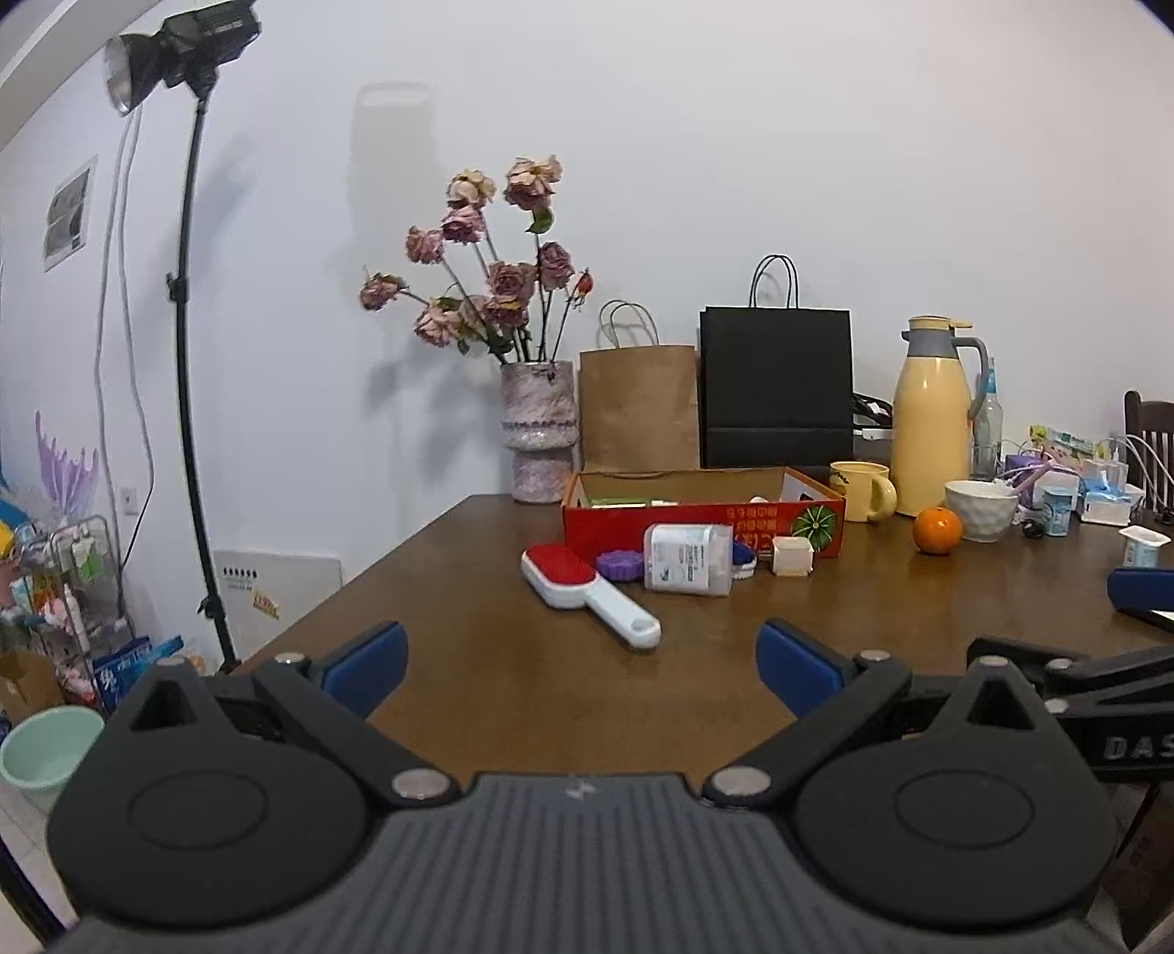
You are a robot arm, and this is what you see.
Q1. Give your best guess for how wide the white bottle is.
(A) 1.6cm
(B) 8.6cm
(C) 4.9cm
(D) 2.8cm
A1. B

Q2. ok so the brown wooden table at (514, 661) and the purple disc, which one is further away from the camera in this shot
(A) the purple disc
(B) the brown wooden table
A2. A

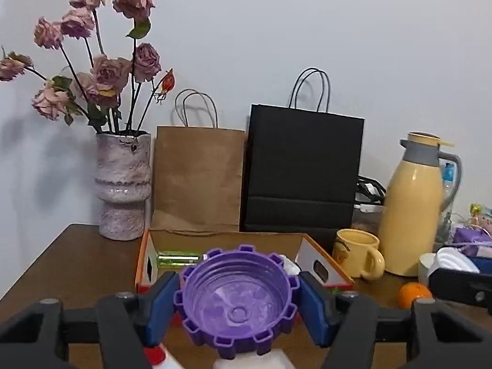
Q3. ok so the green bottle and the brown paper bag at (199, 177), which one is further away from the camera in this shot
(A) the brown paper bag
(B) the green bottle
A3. A

